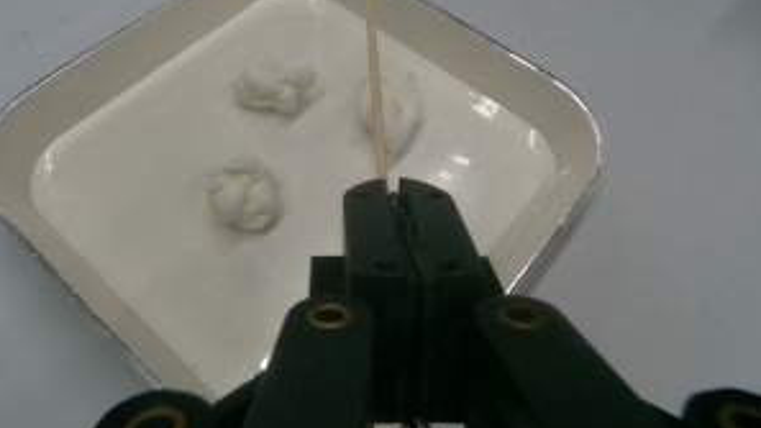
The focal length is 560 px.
(1) If the dough ball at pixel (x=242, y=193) were pushed to the left in the image, would it end up nearer the photo's centre?
Solution: no
(2) If the image is split into two equal columns numbered 0 and 1 from the right, which holds the dough ball, column 0 or column 1?
Solution: column 1
